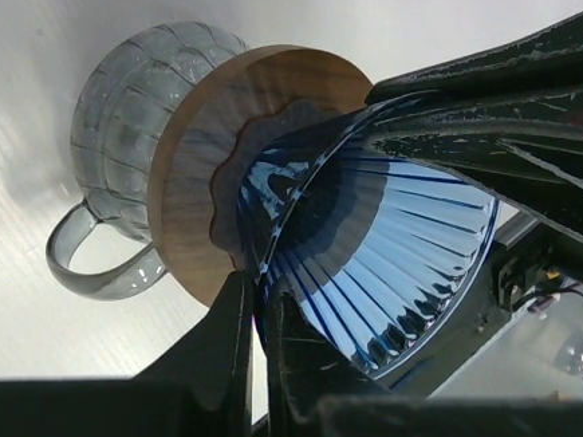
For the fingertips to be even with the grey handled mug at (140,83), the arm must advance 4.2 inches.
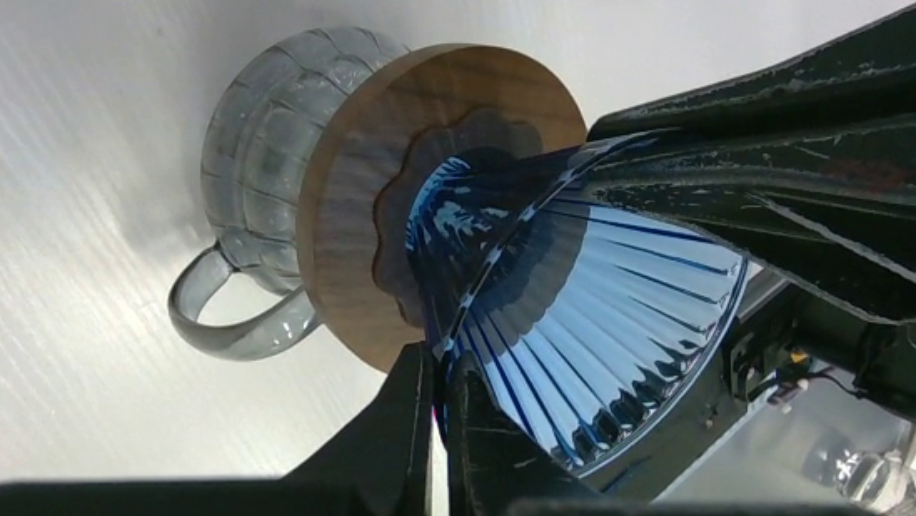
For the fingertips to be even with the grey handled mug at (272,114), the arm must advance 4.2 inches.
